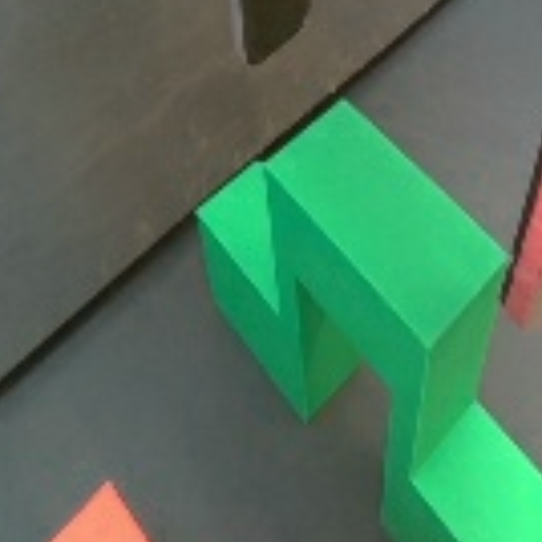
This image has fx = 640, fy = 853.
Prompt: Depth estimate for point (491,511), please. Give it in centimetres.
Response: 17.9 cm

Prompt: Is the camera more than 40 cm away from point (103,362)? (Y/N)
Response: N

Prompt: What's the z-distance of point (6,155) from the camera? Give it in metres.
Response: 0.259 m

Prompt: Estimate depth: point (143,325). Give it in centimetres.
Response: 27.7 cm

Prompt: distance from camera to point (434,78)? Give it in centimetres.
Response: 33.4 cm

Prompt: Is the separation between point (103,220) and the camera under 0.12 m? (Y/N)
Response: N

